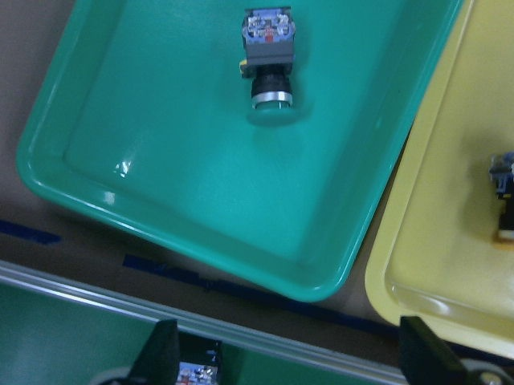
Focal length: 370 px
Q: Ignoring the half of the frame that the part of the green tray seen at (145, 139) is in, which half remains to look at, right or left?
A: right
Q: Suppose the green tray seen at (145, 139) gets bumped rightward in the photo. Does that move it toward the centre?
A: yes
